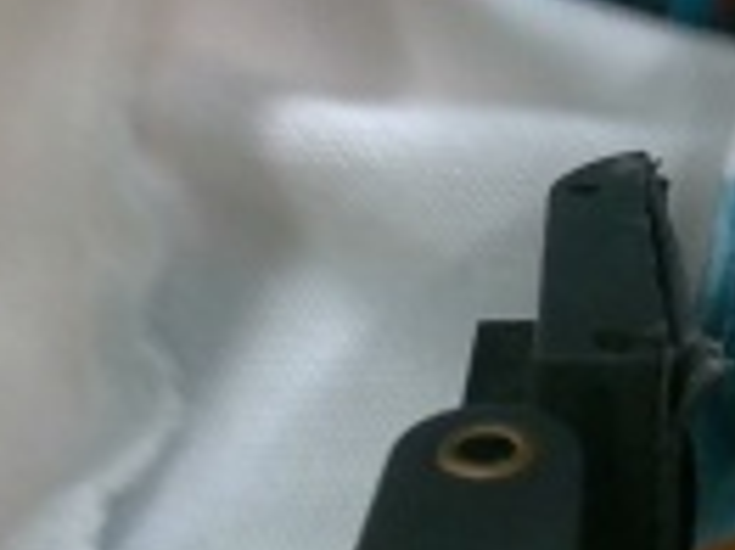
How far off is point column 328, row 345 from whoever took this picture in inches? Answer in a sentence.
Looking through the camera, point column 328, row 345 is about 5.9 in away.
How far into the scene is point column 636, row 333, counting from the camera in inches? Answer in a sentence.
In this image, the depth of point column 636, row 333 is roughly 3.1 in.
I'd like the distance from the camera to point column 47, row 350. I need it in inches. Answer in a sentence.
In camera coordinates, point column 47, row 350 has a depth of 6.3 in.
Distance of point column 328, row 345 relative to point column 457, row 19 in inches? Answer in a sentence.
The real-world distance between point column 457, row 19 and point column 328, row 345 is approximately 1.6 in.
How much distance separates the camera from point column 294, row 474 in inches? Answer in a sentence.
In camera coordinates, point column 294, row 474 has a depth of 5.7 in.
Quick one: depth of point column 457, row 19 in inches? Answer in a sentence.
Point column 457, row 19 has a depth from the camera of 5.8 in.
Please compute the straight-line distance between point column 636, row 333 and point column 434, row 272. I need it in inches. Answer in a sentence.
Point column 636, row 333 and point column 434, row 272 sit about 2.6 in from each other.
